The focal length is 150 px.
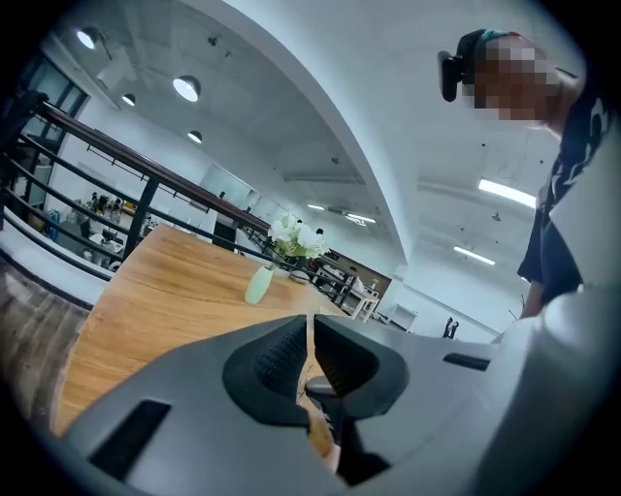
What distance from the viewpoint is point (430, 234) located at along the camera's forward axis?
13.625ft

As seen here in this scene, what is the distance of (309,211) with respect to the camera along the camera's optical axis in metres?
6.381

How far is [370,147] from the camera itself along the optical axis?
139.3 cm

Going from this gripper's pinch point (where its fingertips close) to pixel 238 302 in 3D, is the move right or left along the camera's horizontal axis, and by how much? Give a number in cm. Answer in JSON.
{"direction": "left", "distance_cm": 21.3}

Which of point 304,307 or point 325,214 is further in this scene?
point 325,214

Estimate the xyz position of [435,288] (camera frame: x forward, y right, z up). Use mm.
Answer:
(3967, 4272, -1430)

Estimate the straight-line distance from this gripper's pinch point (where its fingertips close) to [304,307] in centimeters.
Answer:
55.4

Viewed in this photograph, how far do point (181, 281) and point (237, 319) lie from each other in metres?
0.181

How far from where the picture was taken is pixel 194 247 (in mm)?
530

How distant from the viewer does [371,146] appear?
140.5 centimetres

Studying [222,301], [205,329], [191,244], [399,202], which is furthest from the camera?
[399,202]

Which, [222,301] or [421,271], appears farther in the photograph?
[421,271]

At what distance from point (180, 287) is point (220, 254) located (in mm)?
376

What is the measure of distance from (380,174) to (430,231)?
384.8 centimetres

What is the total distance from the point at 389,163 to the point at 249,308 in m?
2.366

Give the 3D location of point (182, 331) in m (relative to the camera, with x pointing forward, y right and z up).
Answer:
(0.193, -0.227, -0.155)

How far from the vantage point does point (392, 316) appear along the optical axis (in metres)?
4.425

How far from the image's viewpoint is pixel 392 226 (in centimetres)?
261.6

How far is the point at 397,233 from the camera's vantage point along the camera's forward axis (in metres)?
2.801

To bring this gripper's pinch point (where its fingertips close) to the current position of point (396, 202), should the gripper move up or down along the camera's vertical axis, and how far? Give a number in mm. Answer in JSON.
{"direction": "up", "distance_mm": 807}

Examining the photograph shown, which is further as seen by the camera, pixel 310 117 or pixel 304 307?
pixel 310 117

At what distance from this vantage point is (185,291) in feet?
0.956

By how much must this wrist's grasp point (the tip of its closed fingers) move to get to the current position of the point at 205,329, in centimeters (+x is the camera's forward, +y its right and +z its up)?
(12.3, -21.4, -11.4)

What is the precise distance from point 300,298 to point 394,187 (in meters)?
2.317

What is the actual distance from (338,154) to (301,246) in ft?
13.147

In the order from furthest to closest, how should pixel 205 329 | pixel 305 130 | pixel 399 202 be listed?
pixel 305 130 > pixel 399 202 > pixel 205 329

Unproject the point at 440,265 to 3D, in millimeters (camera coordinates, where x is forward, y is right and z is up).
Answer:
(4088, 4562, -692)
